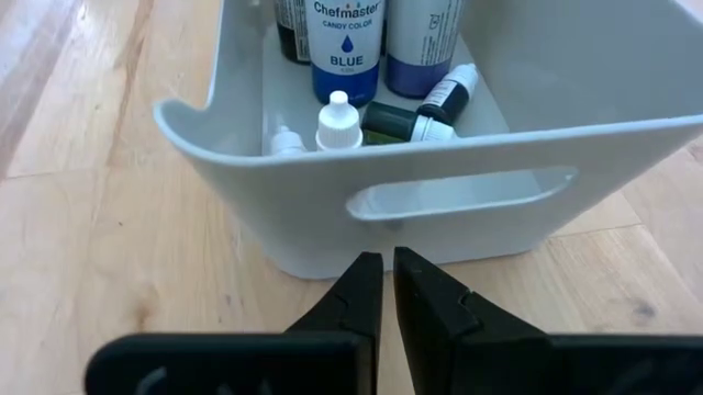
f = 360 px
the spot at 70,88 observed depth:
198 mm
distance from camera to the spot at 613,57:
119 mm
the spot at 52,87 z distance from camera:
199 mm
distant one of the spot at 569,183, the spot at 260,89:
the spot at 260,89
